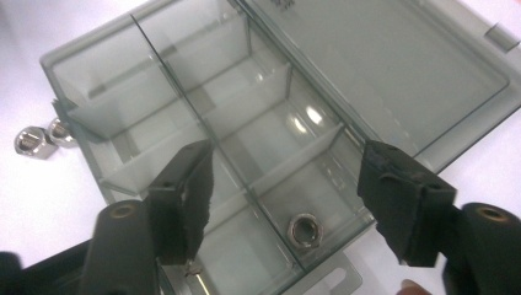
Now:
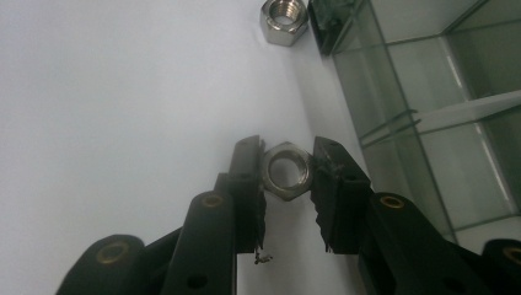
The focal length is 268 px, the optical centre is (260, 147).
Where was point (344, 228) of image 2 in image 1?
on the gripper
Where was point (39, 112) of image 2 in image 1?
out of view
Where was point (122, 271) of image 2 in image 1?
on the gripper
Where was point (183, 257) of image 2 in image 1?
on the gripper
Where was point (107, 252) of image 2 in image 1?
on the gripper
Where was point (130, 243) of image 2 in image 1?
on the gripper
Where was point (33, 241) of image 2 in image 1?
out of view
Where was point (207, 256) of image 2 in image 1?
on the gripper
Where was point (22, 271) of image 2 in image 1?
out of view
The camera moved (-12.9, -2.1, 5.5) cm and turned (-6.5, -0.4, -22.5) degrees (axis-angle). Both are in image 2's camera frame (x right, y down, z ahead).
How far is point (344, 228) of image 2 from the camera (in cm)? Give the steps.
Match in image 1: it moves with the camera, so can't triangulate
Depth ≈ 7.5 cm
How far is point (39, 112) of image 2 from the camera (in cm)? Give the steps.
Match in image 1: out of view, so can't triangulate
Depth ≈ 12.3 cm
